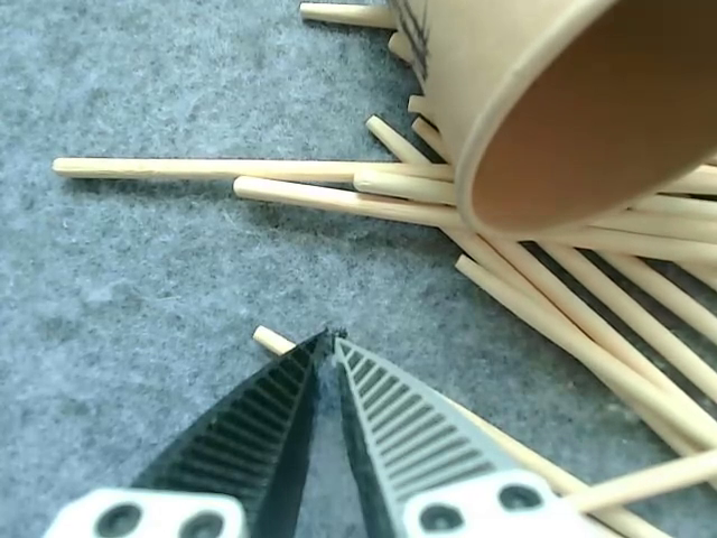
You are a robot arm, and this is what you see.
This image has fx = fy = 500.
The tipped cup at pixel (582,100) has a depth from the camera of 5 inches.
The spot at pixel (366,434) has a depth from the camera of 4 inches.
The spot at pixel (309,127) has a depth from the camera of 6 inches.
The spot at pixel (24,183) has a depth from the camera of 6 inches.
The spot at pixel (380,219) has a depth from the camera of 6 inches.
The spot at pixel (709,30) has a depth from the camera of 4 inches.
